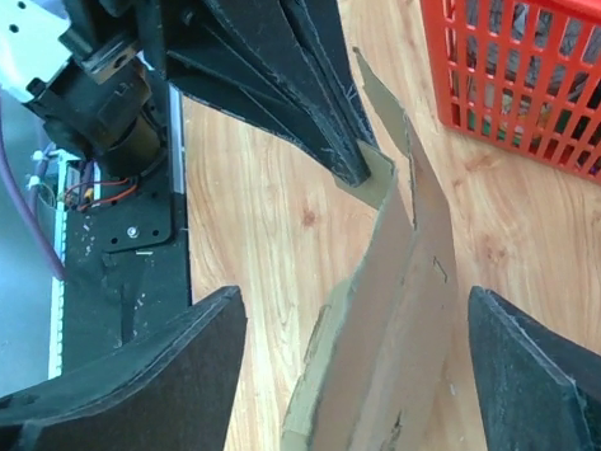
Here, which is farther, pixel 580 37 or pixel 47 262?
pixel 47 262

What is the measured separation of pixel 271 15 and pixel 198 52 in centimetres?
4.0

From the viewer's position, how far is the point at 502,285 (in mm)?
454

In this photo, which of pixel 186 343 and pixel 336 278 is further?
pixel 336 278

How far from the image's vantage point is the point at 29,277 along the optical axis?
538mm

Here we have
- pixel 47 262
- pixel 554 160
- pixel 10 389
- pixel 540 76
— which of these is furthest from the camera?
pixel 47 262

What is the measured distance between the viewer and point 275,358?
47.0 centimetres

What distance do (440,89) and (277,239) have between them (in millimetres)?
197

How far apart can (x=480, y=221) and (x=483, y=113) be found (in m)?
0.096

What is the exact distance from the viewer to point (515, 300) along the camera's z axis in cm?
44.7

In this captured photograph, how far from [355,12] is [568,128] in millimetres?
287

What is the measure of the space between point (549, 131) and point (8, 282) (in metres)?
0.505

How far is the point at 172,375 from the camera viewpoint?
0.312ft

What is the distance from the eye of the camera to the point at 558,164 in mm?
464

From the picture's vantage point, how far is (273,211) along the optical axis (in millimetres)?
522

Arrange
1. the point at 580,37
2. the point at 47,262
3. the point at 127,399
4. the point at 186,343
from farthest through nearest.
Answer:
the point at 47,262
the point at 580,37
the point at 186,343
the point at 127,399

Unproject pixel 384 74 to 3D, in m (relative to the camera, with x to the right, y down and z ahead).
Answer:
(0.087, -0.155, 0.556)

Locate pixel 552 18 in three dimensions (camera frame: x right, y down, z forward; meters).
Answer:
(0.150, -0.123, 0.311)

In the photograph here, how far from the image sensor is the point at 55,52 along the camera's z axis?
0.422m

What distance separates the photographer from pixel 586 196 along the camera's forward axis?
18.43 inches

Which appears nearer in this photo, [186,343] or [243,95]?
[186,343]

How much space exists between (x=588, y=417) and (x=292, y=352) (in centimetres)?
41.3

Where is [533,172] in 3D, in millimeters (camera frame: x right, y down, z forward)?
(216, -50, 486)
